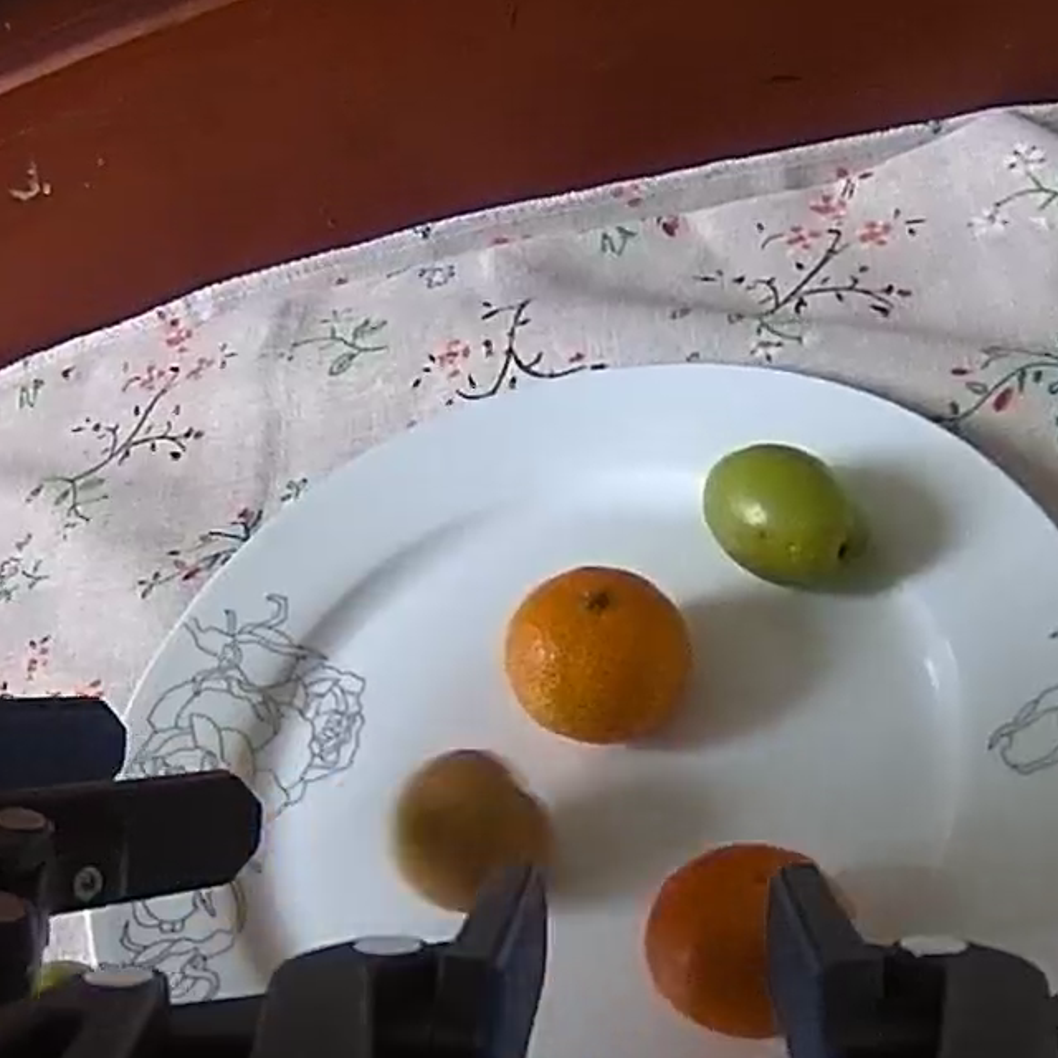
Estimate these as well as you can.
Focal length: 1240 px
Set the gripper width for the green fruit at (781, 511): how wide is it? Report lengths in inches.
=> 1.1 in
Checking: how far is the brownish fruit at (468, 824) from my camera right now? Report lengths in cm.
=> 21.1 cm
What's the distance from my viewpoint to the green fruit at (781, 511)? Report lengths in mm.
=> 238 mm
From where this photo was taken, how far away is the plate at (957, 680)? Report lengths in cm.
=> 22.6 cm
